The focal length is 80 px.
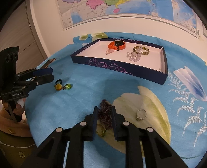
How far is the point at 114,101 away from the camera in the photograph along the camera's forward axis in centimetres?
14.0

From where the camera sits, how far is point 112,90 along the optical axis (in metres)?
0.16

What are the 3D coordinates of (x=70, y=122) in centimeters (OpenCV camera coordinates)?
(-6.0, 6.0, 12.5)

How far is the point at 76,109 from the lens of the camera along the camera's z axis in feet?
0.47

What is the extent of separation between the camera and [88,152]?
0.09 meters

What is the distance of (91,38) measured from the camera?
1.417 ft

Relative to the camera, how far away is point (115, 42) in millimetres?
290

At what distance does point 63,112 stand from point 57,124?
0.03 m

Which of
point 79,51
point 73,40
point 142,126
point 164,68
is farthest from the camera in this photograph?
point 73,40

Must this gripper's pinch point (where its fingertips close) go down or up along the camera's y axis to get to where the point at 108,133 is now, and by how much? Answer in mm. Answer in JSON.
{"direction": "down", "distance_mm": 29}

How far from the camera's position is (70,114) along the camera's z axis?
0.14m

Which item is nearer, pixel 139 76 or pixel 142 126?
pixel 142 126

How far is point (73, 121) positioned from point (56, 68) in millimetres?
253

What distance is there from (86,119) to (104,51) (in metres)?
0.27

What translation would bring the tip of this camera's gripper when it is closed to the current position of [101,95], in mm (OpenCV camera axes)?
(-7, -24, 25)

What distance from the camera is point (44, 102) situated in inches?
6.59

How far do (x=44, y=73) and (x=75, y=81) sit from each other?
0.10m

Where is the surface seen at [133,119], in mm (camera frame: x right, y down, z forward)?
(46, 47, 113)

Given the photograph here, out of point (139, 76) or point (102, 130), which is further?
point (139, 76)

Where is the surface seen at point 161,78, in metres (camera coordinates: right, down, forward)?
(0.119, -0.022, 0.133)

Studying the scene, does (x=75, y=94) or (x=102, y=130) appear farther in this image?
(x=75, y=94)

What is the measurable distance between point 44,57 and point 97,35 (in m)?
1.13

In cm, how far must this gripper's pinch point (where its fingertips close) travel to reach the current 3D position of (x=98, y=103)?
2.1

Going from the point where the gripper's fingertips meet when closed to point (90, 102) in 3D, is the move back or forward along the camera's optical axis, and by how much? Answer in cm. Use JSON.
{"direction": "forward", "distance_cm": 1.9}

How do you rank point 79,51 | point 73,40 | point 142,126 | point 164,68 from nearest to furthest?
point 142,126 → point 164,68 → point 79,51 → point 73,40

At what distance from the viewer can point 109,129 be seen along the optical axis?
10.9 cm

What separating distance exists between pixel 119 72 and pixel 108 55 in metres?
0.10
